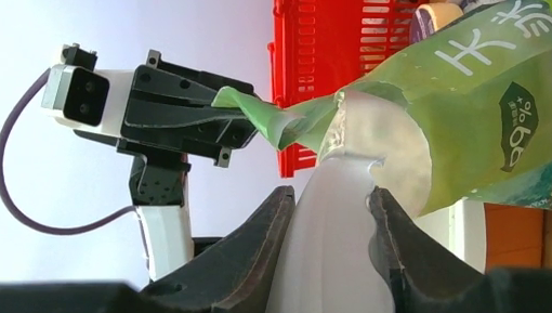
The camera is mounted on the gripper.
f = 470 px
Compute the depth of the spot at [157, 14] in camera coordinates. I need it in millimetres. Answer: ~1026 millimetres
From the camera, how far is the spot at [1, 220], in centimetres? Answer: ~109.0 centimetres
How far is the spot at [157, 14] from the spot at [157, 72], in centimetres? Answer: ~70.4 centimetres
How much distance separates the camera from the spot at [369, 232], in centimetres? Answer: ~10.6 centimetres
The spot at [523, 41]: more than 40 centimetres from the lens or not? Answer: no
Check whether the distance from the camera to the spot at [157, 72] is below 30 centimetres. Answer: no
